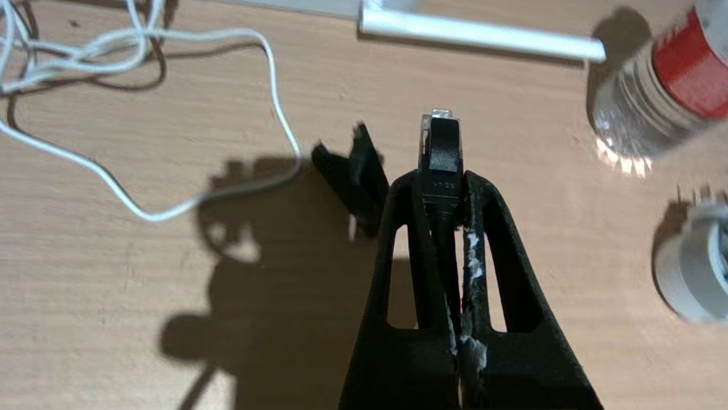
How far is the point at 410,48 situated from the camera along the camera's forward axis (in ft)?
0.997

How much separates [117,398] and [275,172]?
12.8cm

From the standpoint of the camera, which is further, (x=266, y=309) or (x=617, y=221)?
(x=617, y=221)

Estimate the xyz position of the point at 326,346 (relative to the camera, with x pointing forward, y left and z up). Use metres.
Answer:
(0.232, 0.018, -0.069)

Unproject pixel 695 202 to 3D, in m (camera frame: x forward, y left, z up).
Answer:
(0.299, -0.225, 0.002)

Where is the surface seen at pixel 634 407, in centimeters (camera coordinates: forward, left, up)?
(24.2, -14.7, -11.1)

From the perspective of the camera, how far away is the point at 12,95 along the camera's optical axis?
0.244m

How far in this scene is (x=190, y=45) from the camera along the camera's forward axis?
27.4 centimetres

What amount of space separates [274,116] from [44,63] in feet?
0.377

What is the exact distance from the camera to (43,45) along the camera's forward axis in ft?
0.828

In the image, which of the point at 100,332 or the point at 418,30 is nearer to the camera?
the point at 100,332

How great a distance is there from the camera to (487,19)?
0.328 metres

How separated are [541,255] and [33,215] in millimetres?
263

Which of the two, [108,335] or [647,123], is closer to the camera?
[108,335]

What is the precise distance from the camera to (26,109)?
24.3 centimetres

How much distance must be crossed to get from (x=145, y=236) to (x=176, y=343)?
0.054 m

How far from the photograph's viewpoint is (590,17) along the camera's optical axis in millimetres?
348

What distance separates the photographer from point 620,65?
0.334 metres

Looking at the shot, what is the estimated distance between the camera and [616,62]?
0.334m

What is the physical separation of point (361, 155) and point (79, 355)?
15.8 cm

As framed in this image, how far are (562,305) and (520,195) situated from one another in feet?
0.228
